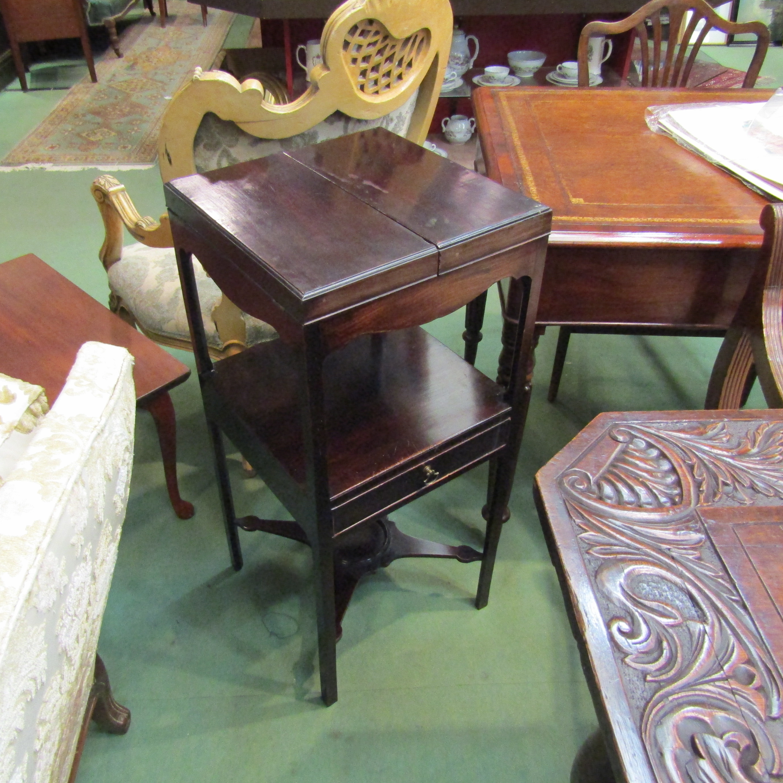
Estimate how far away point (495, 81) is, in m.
2.74
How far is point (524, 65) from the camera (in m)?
2.81
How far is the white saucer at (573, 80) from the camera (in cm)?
268.8
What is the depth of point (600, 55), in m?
2.63
